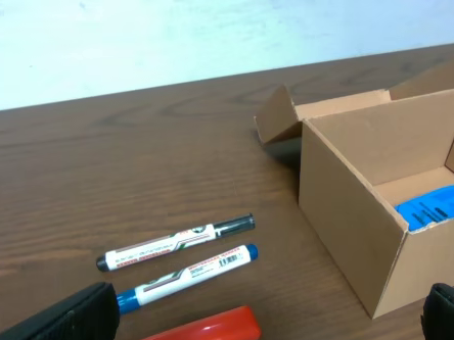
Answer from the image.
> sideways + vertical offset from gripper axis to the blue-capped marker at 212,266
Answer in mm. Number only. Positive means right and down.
-45, 108
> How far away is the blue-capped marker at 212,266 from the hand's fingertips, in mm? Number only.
185
